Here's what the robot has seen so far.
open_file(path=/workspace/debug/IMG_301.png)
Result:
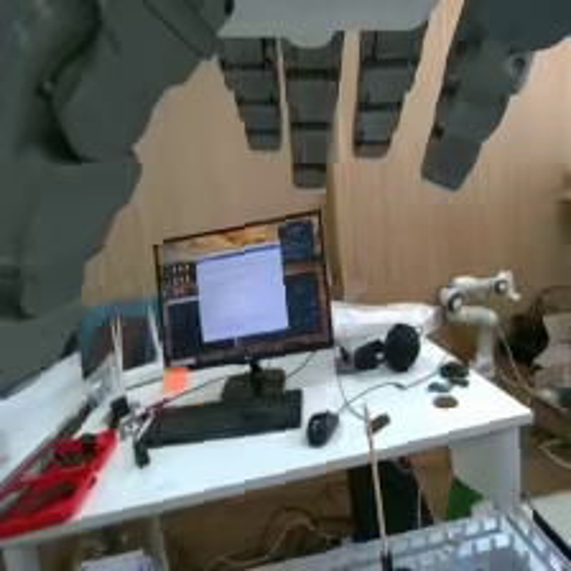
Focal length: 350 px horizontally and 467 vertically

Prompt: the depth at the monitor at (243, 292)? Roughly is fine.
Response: Maybe 3 ft.

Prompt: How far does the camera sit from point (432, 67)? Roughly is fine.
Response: Around 8 ft.

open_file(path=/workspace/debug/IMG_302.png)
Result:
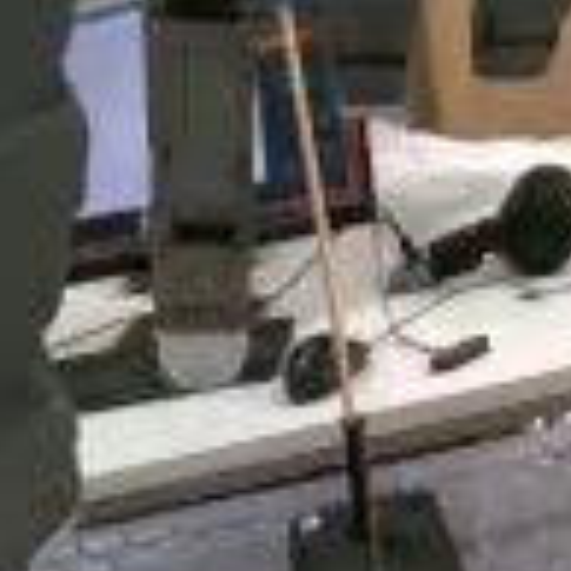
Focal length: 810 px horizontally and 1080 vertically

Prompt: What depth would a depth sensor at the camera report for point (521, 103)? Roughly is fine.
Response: 8 ft from the camera.

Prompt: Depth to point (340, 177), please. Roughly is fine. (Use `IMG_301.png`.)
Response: 8 ft or so.

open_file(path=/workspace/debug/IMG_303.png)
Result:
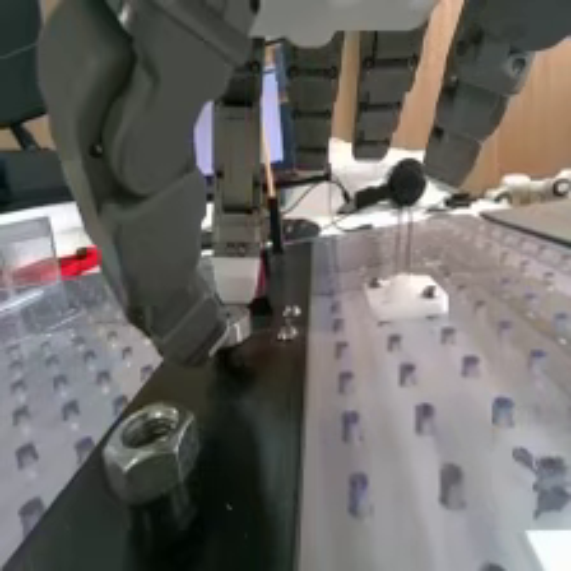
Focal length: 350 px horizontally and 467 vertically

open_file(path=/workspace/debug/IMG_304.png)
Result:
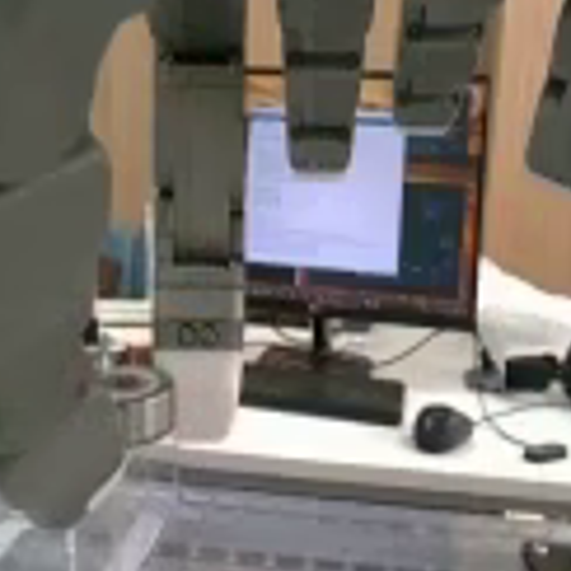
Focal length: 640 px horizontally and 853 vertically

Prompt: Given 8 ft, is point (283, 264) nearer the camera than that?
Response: Yes

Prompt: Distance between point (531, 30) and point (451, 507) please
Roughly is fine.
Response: About 6 ft.

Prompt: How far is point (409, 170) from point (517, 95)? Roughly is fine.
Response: It's about 5 ft.

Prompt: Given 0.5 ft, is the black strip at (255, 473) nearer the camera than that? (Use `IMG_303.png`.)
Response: Yes

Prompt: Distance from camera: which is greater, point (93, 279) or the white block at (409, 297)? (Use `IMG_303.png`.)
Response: Point (93, 279).

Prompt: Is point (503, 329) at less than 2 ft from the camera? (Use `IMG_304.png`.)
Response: No

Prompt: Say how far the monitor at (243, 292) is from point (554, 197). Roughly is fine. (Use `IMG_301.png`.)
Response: It's about 9 ft.

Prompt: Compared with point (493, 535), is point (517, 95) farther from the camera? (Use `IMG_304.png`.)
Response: Yes

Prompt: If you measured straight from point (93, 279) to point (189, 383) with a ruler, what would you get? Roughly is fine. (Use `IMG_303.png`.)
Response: Just about 1 ft.

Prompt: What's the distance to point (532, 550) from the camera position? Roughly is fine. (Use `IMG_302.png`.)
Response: Maybe 1 ft.

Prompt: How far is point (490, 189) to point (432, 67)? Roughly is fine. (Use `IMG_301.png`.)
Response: It comes to 3 ft.

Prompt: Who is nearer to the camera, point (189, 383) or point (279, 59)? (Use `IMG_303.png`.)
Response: Point (189, 383) is the nearer one.

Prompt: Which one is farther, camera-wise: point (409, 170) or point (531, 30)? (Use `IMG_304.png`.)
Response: Point (531, 30) is deeper.

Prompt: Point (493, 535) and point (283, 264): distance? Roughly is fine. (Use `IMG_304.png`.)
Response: Around 2 ft.

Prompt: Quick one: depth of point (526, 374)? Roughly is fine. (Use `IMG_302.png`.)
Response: Around 2 ft.

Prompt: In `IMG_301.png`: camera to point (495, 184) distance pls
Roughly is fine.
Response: Approximately 9 ft.

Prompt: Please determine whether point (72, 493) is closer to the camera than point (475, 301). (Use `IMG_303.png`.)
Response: Yes

